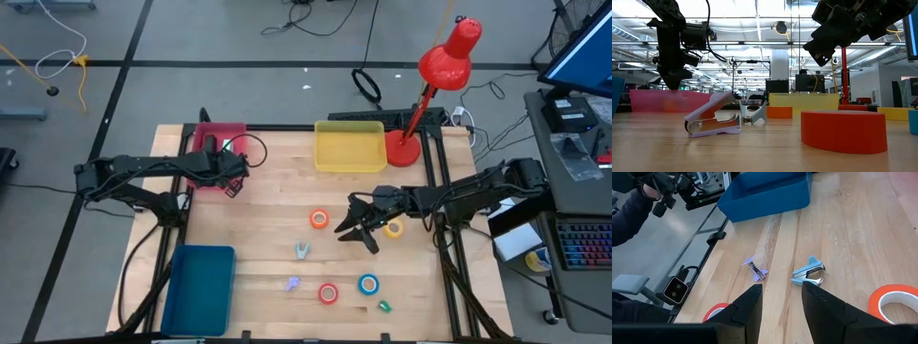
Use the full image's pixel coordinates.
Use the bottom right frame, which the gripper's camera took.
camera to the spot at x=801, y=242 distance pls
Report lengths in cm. ~33.8cm
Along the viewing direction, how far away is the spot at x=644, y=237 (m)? ~3.219m
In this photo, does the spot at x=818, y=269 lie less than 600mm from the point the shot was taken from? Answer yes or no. yes
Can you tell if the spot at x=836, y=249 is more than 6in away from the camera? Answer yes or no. yes
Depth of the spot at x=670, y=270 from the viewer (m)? ~2.044m
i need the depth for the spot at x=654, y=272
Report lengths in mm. ~2159mm
